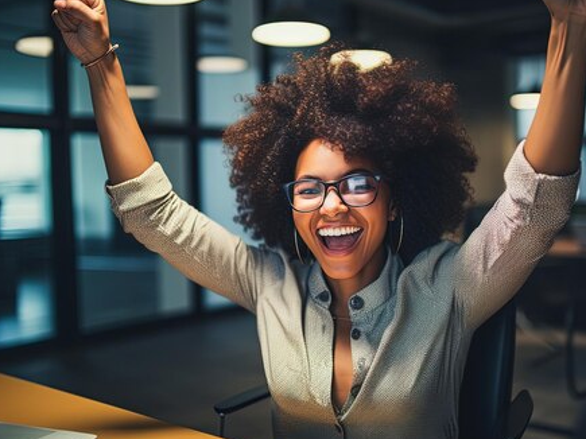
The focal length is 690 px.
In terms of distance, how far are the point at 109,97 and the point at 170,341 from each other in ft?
13.9

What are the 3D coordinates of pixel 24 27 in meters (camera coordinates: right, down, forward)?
(-1.87, -1.34, 4.99)

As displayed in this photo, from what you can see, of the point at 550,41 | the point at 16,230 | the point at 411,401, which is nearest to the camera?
the point at 550,41

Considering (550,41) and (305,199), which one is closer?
(550,41)

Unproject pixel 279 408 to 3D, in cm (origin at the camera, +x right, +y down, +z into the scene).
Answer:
(-3, 39, 142)

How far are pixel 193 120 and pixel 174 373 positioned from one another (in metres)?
2.46

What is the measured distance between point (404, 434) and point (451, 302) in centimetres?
26

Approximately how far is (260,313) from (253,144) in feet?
1.32

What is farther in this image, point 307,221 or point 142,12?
point 142,12

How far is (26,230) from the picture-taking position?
5102 millimetres

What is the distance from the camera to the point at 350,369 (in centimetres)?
136

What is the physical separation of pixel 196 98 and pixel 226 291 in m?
4.74

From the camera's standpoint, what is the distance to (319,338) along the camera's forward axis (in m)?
1.38

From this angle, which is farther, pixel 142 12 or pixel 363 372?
pixel 142 12

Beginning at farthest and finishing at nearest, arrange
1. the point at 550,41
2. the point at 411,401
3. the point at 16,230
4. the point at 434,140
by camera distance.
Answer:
the point at 16,230, the point at 434,140, the point at 411,401, the point at 550,41

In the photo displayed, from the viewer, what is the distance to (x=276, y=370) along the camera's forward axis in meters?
1.37

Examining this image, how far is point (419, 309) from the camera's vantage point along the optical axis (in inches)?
52.4

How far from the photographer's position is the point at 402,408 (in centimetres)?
128

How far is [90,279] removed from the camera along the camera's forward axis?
827cm

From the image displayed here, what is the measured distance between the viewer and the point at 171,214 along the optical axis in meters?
1.45

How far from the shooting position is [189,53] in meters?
6.05

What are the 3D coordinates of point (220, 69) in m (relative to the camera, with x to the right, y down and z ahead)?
(-0.65, -1.35, 6.30)

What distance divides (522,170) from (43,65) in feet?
15.1
